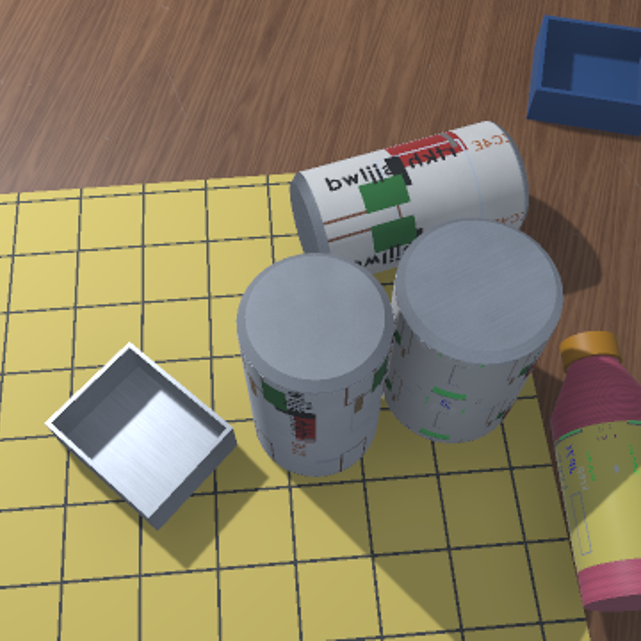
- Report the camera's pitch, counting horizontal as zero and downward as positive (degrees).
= 63
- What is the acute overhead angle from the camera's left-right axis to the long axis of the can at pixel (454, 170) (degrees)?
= 19
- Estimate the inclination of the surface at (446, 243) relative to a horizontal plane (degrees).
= 0
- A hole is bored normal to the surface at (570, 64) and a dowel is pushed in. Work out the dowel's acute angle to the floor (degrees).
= 90
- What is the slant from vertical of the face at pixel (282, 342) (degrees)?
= 90
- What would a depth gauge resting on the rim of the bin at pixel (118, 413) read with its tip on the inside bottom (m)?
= 0.024
